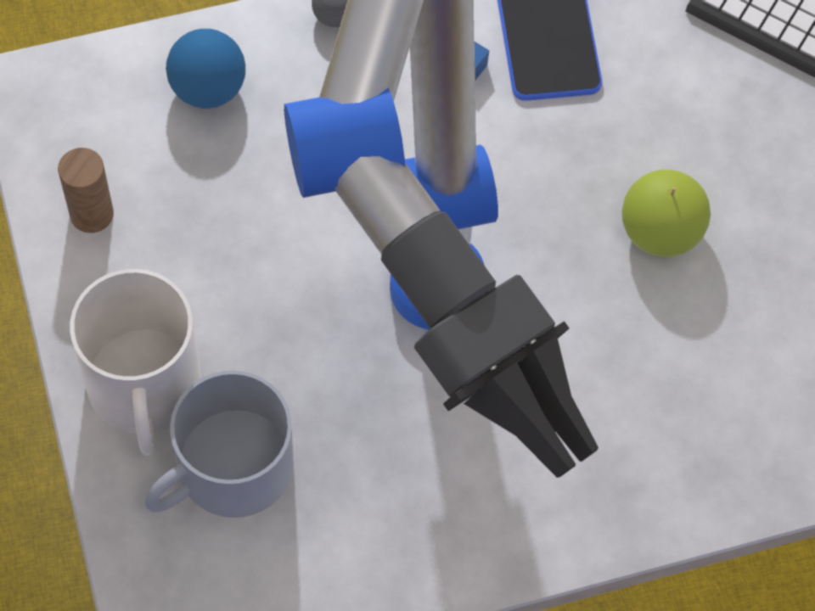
> Find out if the ball at <205, 68> is farther than 1 meter from the camera
A) No
B) Yes
B
> What's the distance from my viewpoint to the mug at <135, 343>?
A) 0.94 meters
B) 0.53 meters
C) 1.64 meters
D) 2.88 meters
C
> i need the depth for the cylinder at <86, 189>
A) 0.41 meters
B) 3.22 meters
C) 0.81 meters
D) 1.62 meters
D
> Say the depth of point <544, 60>.
A) 1.76 meters
B) 0.86 meters
A
> How far from the camera would you say point <581, 277> is?
A) 0.90 meters
B) 0.48 meters
C) 1.68 meters
C
> Depth of point <475, 235> from the viewer?
A) 0.81 meters
B) 1.70 meters
B
> Which of point <193, 473> and point <38, 10> is at the greater distance from the camera?
A) point <38, 10>
B) point <193, 473>
A
> Where along the depth axis is point <106, 219>, counting from the camera?
A) 0.99 meters
B) 1.68 meters
B
